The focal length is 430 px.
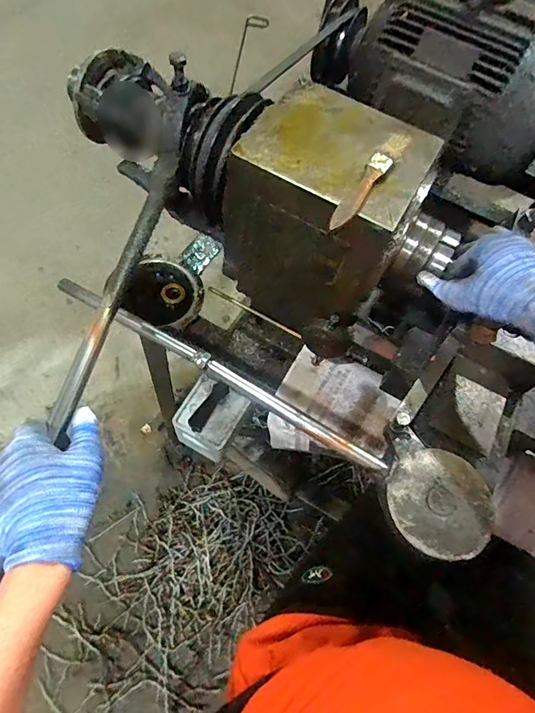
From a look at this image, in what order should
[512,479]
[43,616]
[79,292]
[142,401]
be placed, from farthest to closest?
[142,401] → [512,479] → [79,292] → [43,616]

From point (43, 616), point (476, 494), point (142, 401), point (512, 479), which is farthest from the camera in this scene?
point (142, 401)

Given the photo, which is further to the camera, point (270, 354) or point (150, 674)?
point (150, 674)

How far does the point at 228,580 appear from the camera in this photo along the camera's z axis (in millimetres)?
1098

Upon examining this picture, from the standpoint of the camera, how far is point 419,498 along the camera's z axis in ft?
1.330

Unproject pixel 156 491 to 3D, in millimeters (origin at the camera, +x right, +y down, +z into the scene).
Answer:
(-314, 381, 1212)

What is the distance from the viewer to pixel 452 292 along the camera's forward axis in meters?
0.406

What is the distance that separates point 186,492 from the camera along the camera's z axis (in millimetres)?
1212

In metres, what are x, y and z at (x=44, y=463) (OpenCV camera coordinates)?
(-0.163, 0.078, 0.314)

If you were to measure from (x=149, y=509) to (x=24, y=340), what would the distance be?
2.301ft

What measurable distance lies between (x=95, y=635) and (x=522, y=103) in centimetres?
135.5

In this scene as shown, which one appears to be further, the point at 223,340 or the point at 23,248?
the point at 23,248

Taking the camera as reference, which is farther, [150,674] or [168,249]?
[168,249]

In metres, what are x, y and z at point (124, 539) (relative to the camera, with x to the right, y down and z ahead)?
(-0.382, 0.490, 1.150)

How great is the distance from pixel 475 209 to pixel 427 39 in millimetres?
380

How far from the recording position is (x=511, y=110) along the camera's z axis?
589 mm

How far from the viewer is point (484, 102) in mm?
596

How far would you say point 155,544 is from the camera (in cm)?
114.2

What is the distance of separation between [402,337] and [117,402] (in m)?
1.053

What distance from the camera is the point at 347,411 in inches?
23.77

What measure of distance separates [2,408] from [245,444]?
0.832 m

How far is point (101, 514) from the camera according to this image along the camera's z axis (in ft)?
3.827

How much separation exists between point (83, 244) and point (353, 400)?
1375mm
